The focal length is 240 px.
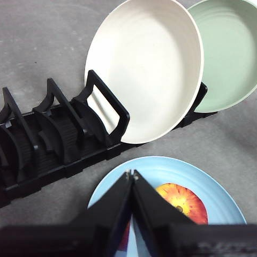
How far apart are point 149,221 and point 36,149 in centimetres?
20.5

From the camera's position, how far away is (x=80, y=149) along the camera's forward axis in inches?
12.46

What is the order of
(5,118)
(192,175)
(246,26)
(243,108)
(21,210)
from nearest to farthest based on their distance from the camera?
1. (21,210)
2. (5,118)
3. (192,175)
4. (246,26)
5. (243,108)

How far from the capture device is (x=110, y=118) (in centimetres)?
37.5

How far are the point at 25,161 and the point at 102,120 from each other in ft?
0.38

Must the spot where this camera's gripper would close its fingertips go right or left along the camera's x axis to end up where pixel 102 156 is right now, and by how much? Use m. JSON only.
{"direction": "left", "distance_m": 0.039}

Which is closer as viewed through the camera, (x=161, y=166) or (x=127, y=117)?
(x=127, y=117)

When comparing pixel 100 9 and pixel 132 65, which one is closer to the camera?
pixel 132 65

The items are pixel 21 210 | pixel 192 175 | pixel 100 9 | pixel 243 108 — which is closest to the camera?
pixel 21 210

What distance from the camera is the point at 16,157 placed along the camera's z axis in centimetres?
29.8

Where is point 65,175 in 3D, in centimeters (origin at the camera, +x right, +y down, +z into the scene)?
(-8.2, 6.1, 31.9)

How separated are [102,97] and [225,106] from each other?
0.20m

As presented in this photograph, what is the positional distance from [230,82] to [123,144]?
0.714 ft

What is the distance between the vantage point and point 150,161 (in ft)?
1.15

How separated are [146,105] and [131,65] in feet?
0.22

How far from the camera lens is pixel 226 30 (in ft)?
1.41

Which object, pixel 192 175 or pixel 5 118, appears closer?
pixel 5 118

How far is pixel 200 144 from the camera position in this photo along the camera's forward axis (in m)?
0.41

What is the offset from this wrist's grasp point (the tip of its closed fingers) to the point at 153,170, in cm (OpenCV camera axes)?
(3.4, 3.3, 21.5)

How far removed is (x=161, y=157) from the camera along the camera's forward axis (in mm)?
354

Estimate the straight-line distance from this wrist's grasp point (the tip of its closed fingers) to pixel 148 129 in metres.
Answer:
0.20

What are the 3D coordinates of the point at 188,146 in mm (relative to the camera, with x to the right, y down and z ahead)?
(100, 30, 402)

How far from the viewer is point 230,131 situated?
44.7cm

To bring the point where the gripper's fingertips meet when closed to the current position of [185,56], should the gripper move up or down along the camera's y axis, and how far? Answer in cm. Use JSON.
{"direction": "up", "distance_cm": 11.8}

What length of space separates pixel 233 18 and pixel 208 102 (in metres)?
0.15

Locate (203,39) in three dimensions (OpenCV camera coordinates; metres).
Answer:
(0.139, -0.164, 0.448)

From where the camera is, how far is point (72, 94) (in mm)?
429
